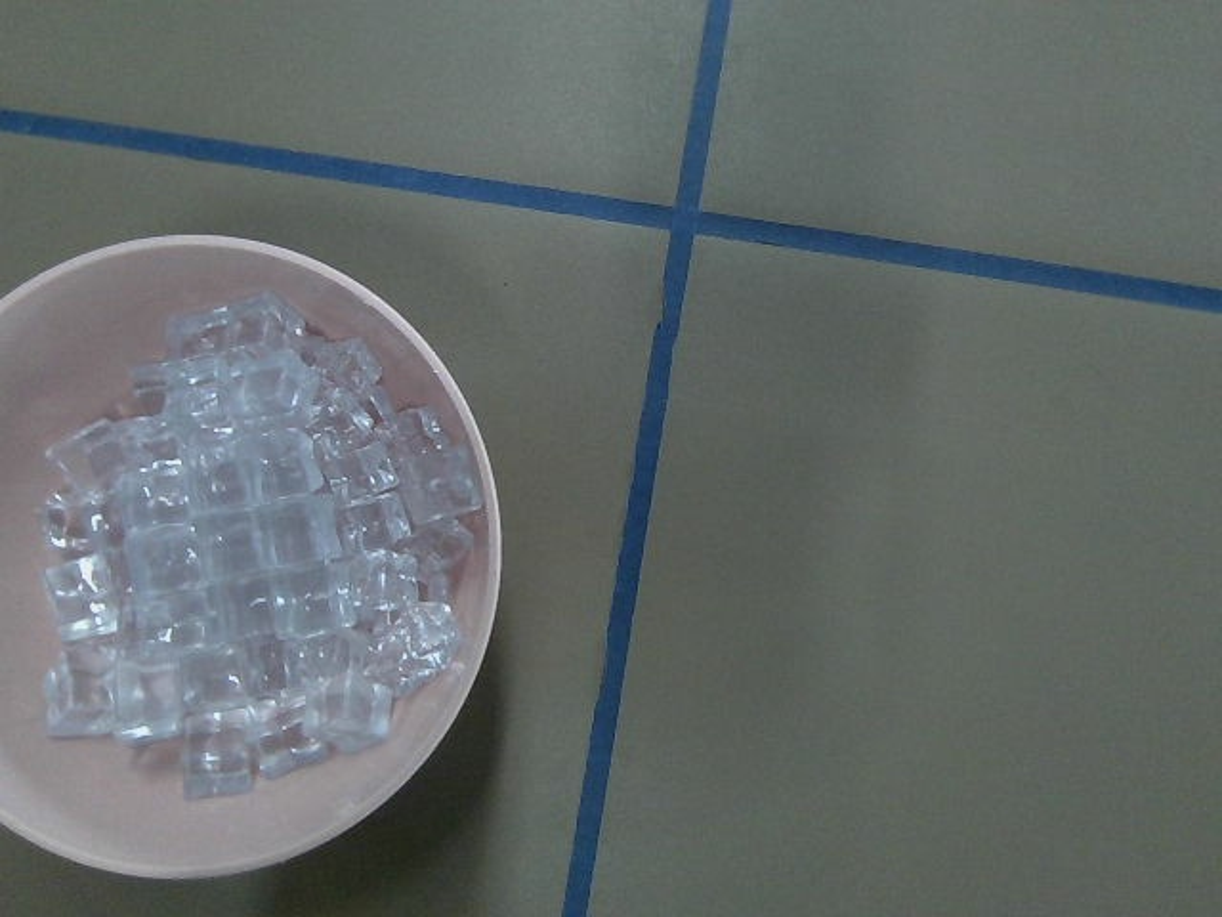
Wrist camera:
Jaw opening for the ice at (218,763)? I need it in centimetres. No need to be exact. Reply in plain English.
Around 2 cm across.
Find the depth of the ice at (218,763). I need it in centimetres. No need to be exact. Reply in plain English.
It's about 32 cm away.
